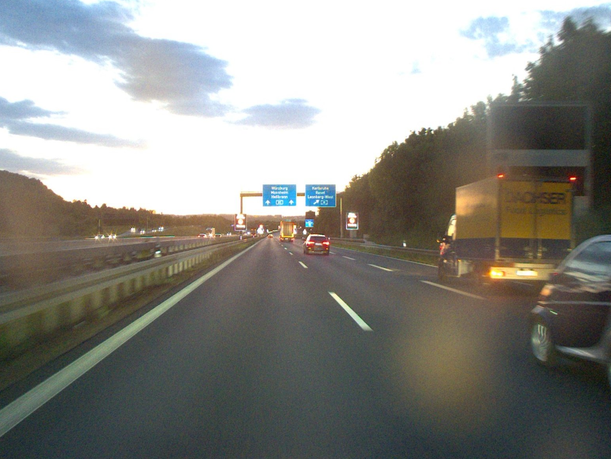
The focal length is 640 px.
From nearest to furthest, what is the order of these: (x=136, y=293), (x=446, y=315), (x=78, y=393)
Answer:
(x=78, y=393)
(x=446, y=315)
(x=136, y=293)

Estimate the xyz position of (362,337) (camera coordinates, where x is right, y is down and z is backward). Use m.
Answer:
(0.83, 1.51, -9.38)

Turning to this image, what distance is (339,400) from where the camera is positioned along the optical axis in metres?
5.80

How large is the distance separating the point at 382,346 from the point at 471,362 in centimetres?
135

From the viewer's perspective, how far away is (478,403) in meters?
5.92

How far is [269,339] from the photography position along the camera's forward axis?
9.03 meters

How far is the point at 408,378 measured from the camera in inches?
266

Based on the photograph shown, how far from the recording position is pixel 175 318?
11.0 m

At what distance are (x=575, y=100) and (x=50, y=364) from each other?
113 ft

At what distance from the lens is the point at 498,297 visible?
1588 cm

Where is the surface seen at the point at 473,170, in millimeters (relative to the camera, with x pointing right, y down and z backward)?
(12186, -4077, -46708)

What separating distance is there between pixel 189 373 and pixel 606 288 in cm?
433

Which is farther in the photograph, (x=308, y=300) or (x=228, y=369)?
(x=308, y=300)

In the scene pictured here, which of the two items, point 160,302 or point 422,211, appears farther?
point 422,211

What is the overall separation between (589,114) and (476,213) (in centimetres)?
2174

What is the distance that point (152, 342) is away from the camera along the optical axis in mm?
8592

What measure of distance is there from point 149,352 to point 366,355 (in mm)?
2740

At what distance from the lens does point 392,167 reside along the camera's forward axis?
2903 inches

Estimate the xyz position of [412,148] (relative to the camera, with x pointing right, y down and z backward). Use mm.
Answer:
(13255, -9546, -79059)

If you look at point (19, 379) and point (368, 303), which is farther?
point (368, 303)

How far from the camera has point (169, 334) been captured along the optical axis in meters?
9.30

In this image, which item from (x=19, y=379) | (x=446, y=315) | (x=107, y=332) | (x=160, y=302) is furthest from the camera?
(x=160, y=302)

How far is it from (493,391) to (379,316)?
18.4 feet
